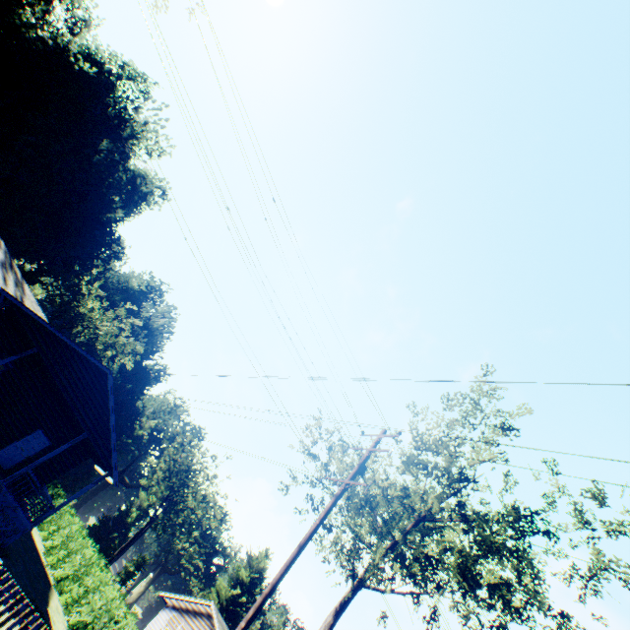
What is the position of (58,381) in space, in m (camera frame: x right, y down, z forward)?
(-12.99, 3.37, 15.96)

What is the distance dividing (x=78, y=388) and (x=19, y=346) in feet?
19.7

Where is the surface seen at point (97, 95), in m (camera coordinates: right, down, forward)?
(-29.13, -29.40, 42.28)

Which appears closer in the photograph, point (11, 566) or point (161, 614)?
point (11, 566)

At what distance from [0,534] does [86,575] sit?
865 centimetres

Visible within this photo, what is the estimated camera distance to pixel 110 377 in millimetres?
17125

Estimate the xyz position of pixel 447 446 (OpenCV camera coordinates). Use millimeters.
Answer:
(7152, 7099, 17016)

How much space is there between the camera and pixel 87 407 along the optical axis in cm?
1666

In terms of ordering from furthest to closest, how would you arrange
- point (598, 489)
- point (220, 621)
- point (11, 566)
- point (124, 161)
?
point (124, 161) → point (220, 621) → point (598, 489) → point (11, 566)

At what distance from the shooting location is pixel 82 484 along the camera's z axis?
72.2 m

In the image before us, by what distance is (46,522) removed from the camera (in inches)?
1068

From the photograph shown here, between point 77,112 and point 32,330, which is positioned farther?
point 77,112

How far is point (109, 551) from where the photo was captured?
50.2 meters

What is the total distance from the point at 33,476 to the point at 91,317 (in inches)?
1325

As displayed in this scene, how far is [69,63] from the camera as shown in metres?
37.4

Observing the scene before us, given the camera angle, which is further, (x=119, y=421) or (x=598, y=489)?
(x=119, y=421)

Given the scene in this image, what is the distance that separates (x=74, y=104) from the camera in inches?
1587

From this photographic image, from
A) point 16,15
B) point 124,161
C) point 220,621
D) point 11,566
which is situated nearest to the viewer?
point 11,566

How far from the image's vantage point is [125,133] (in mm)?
46312

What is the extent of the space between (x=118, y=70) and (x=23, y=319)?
50.8 m

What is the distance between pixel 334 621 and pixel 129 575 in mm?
58407

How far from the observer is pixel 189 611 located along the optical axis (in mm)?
27422

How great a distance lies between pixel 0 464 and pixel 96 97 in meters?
48.6
